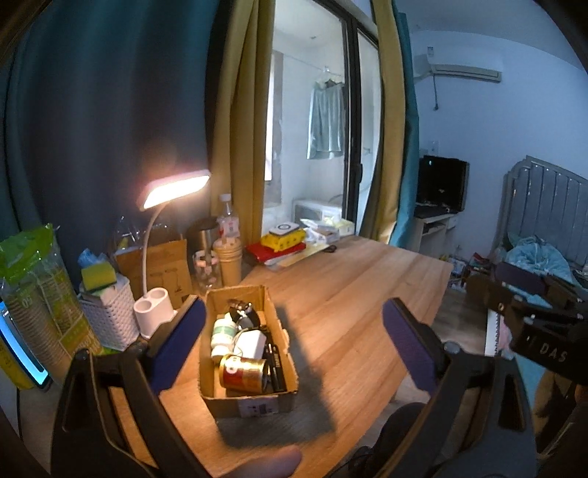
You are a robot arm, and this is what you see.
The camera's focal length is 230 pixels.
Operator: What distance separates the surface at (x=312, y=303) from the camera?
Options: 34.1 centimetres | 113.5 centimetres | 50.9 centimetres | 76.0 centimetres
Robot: 50.9 centimetres
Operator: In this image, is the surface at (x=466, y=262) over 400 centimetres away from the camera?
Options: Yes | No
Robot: No
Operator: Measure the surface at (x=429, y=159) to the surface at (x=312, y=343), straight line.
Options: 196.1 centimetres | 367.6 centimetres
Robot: 196.1 centimetres
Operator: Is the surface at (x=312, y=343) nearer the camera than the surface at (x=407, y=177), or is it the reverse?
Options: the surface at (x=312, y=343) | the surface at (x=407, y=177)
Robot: the surface at (x=312, y=343)
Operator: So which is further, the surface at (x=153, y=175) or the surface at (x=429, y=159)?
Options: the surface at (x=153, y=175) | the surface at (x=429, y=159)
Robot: the surface at (x=429, y=159)
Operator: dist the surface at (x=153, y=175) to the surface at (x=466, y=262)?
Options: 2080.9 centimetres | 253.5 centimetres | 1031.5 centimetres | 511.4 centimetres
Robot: 253.5 centimetres
